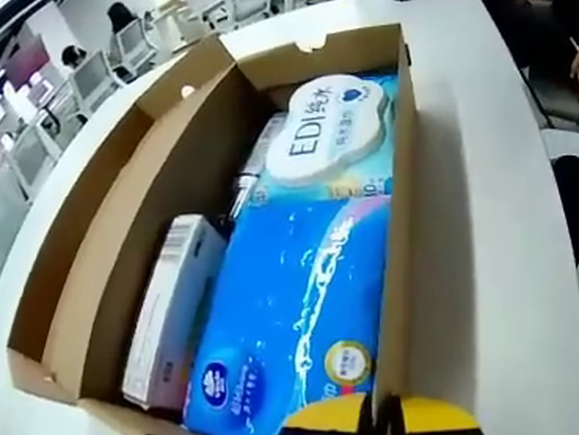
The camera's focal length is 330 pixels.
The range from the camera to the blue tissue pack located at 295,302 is 146 mm.
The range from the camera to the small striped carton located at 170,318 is 169 mm.
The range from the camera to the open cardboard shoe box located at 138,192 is 217 mm.
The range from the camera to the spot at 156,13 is 3561 mm.
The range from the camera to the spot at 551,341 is 130 mm.
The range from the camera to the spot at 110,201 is 277 mm.
